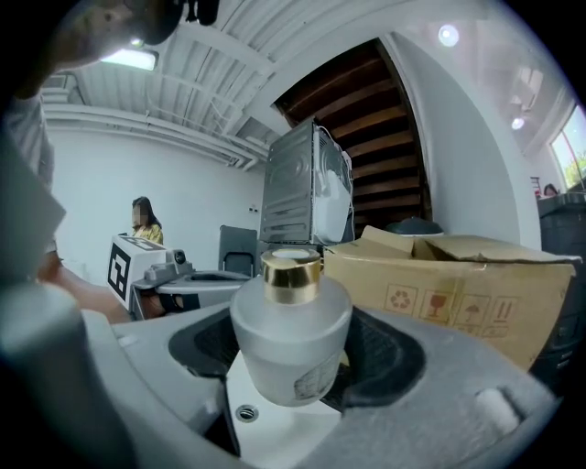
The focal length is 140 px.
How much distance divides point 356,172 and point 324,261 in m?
1.843

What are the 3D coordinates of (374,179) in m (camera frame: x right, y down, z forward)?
(1.156, -0.755, 1.748)

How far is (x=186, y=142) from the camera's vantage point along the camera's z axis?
161.1 centimetres

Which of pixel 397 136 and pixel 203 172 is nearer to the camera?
pixel 397 136

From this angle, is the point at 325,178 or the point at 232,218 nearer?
the point at 325,178

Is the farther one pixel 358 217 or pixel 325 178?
pixel 358 217

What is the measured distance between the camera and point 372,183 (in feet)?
5.857

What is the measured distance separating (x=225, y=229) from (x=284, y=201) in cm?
154.0

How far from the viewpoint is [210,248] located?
6.619ft

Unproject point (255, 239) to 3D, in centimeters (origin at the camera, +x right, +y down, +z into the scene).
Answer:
(-69.9, 12.4, 239.3)

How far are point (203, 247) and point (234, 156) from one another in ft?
5.279

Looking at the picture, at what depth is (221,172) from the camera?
7.112 feet

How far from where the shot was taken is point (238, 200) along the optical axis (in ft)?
7.877

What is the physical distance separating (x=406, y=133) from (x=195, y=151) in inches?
118.10

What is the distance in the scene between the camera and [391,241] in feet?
2.021

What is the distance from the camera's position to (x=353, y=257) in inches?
9.97

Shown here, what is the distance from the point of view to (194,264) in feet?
5.991
